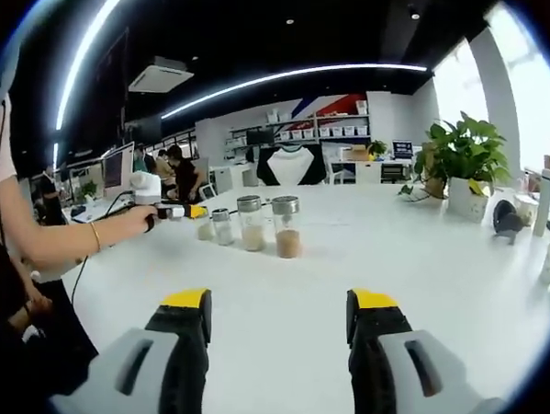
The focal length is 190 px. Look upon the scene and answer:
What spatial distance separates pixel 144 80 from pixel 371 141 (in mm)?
4972

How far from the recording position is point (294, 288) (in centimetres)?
30.4

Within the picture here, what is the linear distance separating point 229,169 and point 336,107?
3.254 meters

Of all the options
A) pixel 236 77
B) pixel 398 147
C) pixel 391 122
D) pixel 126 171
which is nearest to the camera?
pixel 126 171

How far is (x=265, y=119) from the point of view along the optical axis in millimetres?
5121

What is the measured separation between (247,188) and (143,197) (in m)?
0.936

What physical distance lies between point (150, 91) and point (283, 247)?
12.582 feet

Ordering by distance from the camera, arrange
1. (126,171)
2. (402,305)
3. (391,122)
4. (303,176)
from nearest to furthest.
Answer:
(402,305), (126,171), (303,176), (391,122)

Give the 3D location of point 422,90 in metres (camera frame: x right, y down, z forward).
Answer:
(3.373, -2.650, 2.837)

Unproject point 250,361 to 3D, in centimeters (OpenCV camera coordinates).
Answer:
(-3.0, 18.1, 17.3)

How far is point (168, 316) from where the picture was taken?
0.071 metres

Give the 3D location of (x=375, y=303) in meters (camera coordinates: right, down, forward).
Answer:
(0.051, 0.050, 0.081)

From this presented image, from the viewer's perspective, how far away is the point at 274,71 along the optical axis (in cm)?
342.5

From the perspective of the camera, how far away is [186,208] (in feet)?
1.423

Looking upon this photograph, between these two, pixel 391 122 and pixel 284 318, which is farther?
pixel 391 122

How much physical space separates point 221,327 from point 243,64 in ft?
13.316

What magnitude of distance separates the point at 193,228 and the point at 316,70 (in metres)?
3.754

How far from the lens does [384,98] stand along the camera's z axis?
3.795m

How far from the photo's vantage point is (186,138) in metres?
5.314

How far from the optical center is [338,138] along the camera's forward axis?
177.78 inches

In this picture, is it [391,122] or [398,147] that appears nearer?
[398,147]

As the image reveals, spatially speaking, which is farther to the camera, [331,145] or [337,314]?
[331,145]

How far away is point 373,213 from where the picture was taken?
587 millimetres
